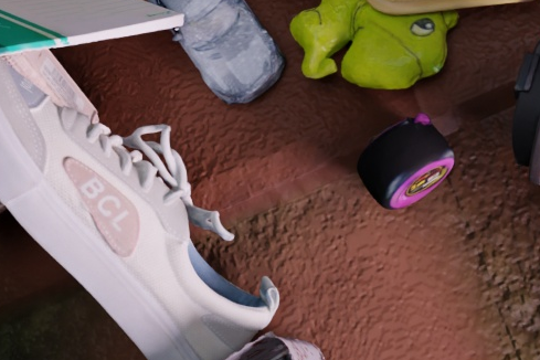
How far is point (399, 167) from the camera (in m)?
0.60
